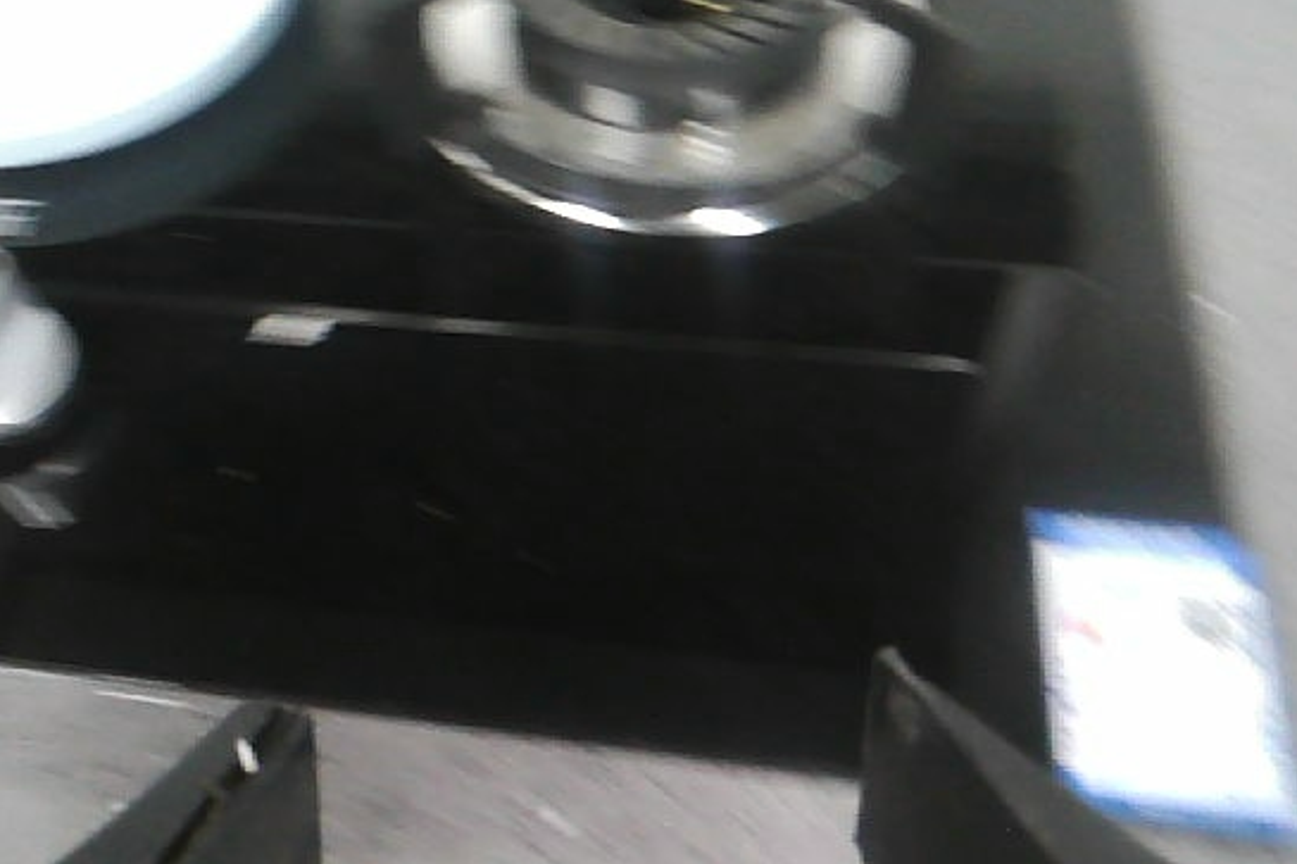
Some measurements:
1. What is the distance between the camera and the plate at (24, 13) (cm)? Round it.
Maybe 41 cm.
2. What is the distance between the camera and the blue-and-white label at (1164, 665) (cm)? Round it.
Maybe 27 cm.
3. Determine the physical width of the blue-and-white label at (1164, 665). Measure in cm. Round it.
That'd be about 5 cm.
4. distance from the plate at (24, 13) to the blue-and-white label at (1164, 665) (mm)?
~409 mm
